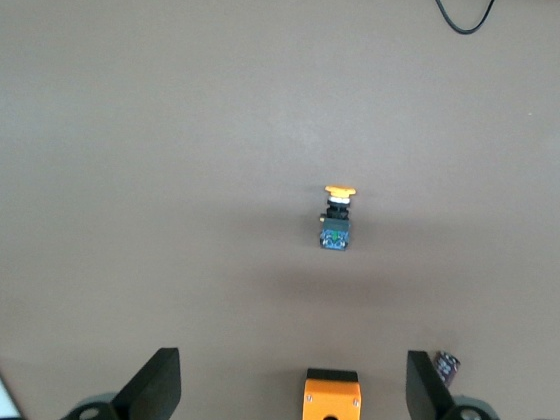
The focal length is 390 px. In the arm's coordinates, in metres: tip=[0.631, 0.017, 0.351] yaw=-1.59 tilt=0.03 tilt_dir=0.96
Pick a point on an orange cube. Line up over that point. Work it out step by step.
Orange cube: at (331, 410)
Going straight down, the gripper lands at: (318, 241)
Error right in the picture ≈ 0.014 m
Error up in the picture ≈ -0.210 m
Picture right, in the arm's axes = (cos(yaw), sin(yaw)) = (cos(-1.59), sin(-1.59)) = (-0.019, -1.000)
Picture up, in the arm's axes = (-sin(yaw), cos(yaw)) = (1.000, -0.019)
Move = error right * picture right + error up * picture up = 0.014 * (-0.019, -1.000) + (-0.210) * (1.000, -0.019) = (-0.210, -0.010) m
Target = tip + move = (0.631, 0.017) + (-0.210, -0.010) = (0.421, 0.007) m
Length of the move = sqrt((-0.210)^2 + (-0.010)^2) = 0.210 m
Lined up to begin with (within 0.02 m)? 0.210 >= 0.02, so no
